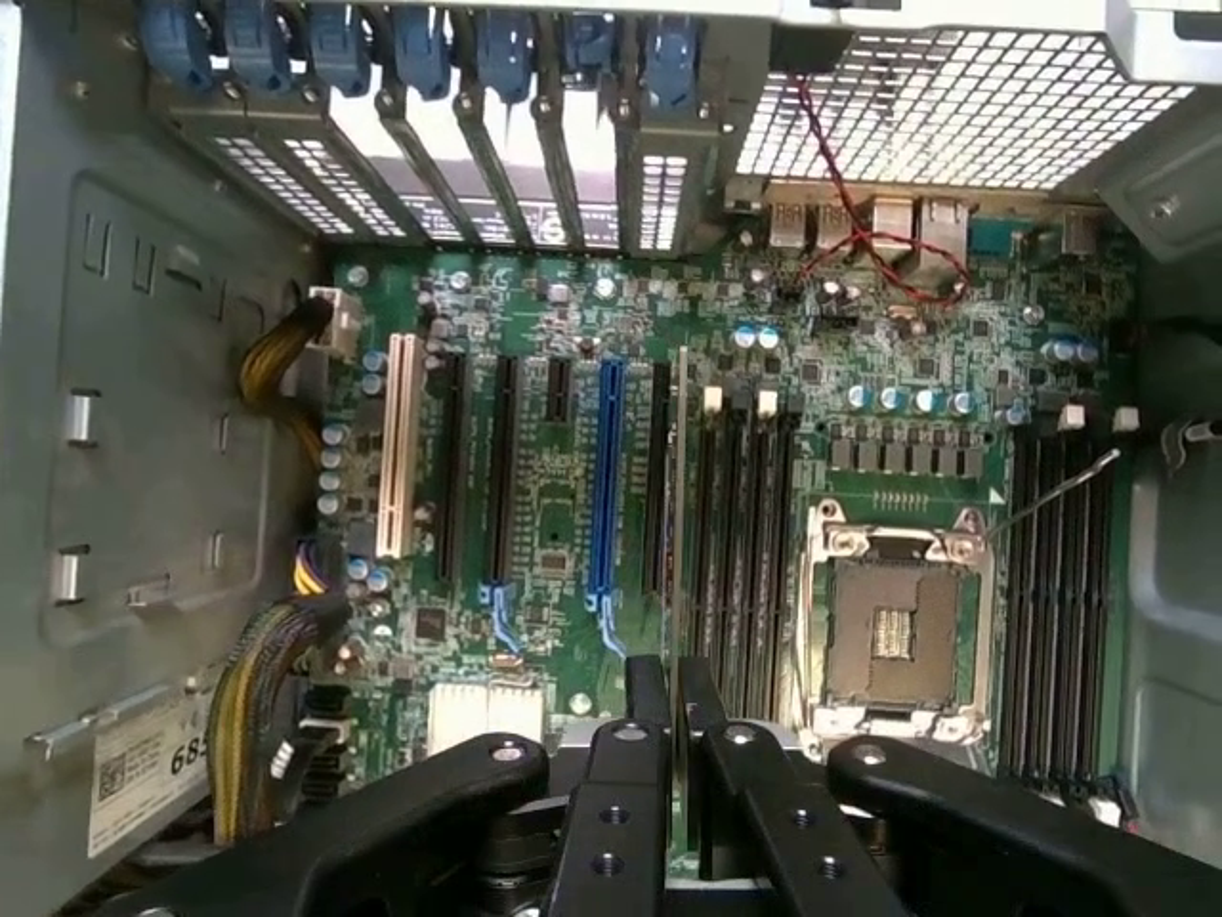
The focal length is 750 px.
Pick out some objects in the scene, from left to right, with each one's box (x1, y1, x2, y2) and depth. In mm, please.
blue plastic clip: [139, 0, 214, 92], 178 mm
yellow black cable bundle: [208, 594, 348, 846], 218 mm
blue plastic clip: [223, 0, 292, 96], 180 mm
yellow black cable bundle: [239, 296, 334, 466], 234 mm
yellow black cable bundle: [294, 543, 328, 596], 265 mm
blue plastic clip: [309, 4, 370, 97], 180 mm
green motherboard: [321, 218, 1136, 783], 295 mm
blue plastic clip: [391, 6, 453, 101], 181 mm
blue plastic clip: [475, 10, 533, 105], 178 mm
blue plastic clip: [481, 585, 521, 655], 285 mm
blue plastic clip: [563, 13, 617, 88], 181 mm
blue plastic clip: [598, 594, 626, 659], 285 mm
blue plastic clip: [643, 17, 699, 111], 175 mm
red wire: [796, 78, 970, 308], 248 mm

